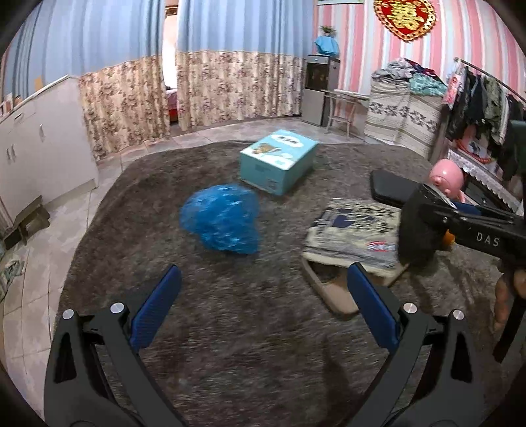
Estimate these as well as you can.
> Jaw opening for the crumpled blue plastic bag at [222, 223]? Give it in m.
0.071
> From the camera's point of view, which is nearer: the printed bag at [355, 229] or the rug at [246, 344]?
rug
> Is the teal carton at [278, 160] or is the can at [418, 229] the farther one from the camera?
teal carton
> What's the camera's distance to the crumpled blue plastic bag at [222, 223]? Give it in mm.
165
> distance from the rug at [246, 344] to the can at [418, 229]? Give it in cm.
19.2
